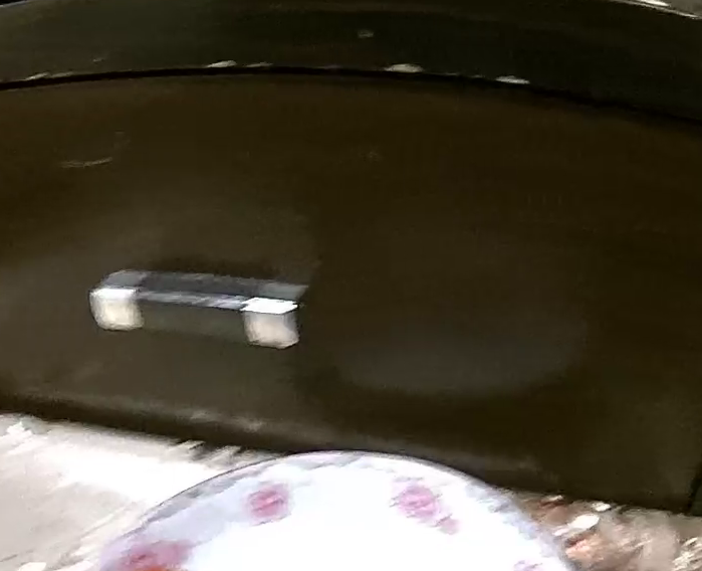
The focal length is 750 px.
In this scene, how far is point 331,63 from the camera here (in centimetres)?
26.4

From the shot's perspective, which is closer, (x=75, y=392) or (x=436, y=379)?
(x=436, y=379)

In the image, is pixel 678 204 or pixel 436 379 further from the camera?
pixel 436 379

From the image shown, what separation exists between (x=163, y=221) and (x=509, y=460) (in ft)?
0.596

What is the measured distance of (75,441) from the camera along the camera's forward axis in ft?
1.162

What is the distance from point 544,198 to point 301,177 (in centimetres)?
9.2

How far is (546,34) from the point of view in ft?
0.792

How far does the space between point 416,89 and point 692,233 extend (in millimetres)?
112

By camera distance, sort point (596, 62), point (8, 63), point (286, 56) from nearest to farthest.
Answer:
point (596, 62), point (286, 56), point (8, 63)

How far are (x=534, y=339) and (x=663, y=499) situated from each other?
96mm

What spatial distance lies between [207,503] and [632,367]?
182 mm

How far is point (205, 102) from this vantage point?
0.285 m

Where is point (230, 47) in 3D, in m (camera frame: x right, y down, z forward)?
(-0.042, -0.091, 0.270)

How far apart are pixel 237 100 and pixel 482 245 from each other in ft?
0.353

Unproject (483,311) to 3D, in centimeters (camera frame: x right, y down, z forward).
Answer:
(5.3, 0.9, 29.3)

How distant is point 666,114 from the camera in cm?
24.4

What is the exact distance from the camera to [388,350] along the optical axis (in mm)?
311

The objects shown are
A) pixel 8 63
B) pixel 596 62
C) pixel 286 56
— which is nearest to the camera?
pixel 596 62

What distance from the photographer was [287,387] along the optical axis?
0.331m

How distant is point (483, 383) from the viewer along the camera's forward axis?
0.305 meters

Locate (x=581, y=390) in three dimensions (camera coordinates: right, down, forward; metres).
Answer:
(0.096, 0.039, 0.295)

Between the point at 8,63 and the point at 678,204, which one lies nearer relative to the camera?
the point at 678,204

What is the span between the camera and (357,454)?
11.89 inches
